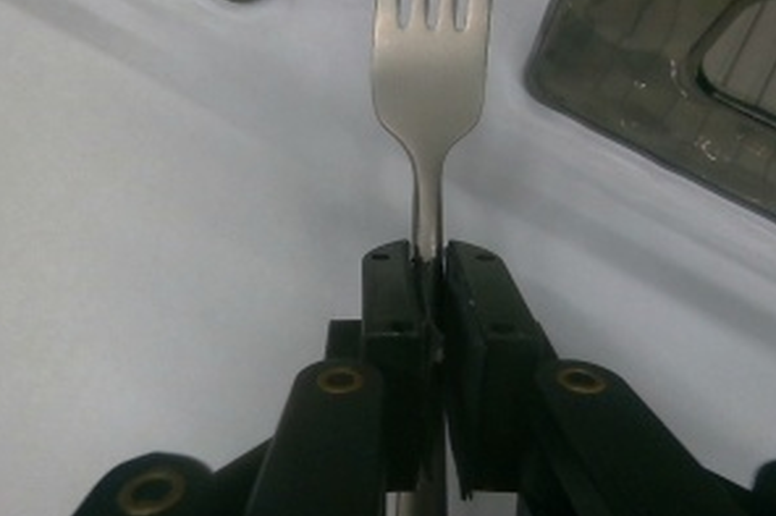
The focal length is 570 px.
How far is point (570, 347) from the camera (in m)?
0.14
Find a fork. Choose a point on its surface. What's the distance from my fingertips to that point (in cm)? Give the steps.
Where the fingertips would meet: pixel (416, 294), depth: about 11.2 cm
Fork: pixel (428, 53), depth: about 10.1 cm
Forward = object depth - fingertip depth = 10.1 - 11.2 = -1.1 cm
Right of the fingertips: about 0.1 cm
Down from the fingertips: about -4.3 cm
Distance = sqrt(forward^2 + right^2 + down^2) = sqrt((-1.1)^2 + 0.1^2 + (-4.3)^2) = 4.4 cm
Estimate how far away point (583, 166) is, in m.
0.15
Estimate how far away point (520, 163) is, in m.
0.16
